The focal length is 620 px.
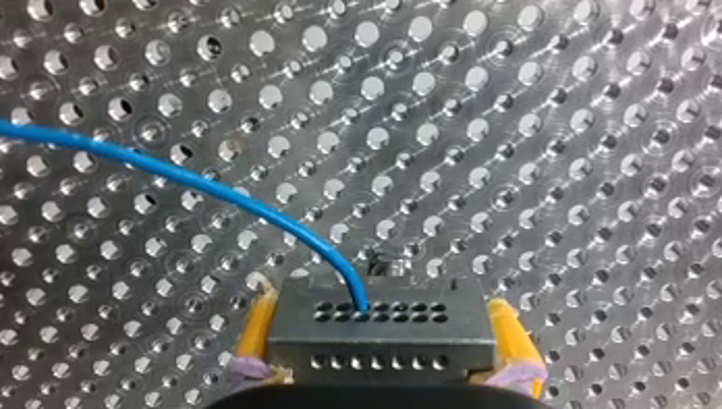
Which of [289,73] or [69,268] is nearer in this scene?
[289,73]

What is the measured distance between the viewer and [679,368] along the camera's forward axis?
283 millimetres

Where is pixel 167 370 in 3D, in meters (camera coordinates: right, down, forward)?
(-0.092, 0.079, 0.296)

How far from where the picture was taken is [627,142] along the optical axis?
0.246 metres

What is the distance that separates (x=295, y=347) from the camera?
0.122 m

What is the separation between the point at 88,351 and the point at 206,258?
0.078 meters

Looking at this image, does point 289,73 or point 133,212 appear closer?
point 289,73

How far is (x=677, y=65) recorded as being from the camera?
0.235m

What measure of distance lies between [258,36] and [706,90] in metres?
0.171

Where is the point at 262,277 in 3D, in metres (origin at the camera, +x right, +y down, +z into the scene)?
(-0.044, 0.032, 0.276)

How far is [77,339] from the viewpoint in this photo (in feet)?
0.958

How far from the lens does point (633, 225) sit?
0.259 meters

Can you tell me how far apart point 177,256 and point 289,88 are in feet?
0.296

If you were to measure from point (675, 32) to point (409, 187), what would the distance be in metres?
0.114

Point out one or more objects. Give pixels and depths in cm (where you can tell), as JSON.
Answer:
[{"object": "blue cable", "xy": [144, 162]}, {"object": "connector", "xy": [382, 324], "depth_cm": 12.5}, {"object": "perforated table", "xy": [604, 115], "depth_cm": 24.3}]

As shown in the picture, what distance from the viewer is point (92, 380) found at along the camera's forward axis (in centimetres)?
30.0

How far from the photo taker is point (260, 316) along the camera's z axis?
130 millimetres

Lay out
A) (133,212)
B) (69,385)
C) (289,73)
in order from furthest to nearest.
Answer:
(69,385) → (133,212) → (289,73)
